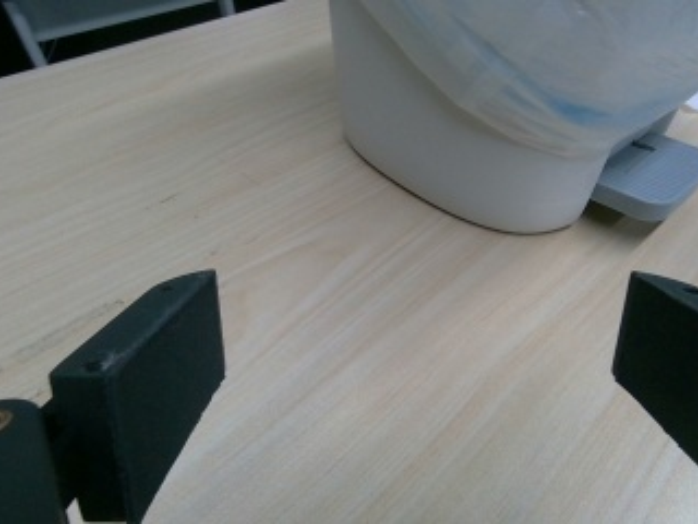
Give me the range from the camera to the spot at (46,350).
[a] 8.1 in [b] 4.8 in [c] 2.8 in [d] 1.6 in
a
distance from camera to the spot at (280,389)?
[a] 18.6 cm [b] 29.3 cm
a
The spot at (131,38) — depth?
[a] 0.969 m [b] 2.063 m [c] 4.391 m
b
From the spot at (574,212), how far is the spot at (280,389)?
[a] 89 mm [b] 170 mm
b
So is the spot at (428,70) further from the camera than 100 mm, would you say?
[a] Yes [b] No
a
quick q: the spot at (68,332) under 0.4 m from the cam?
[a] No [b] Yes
b
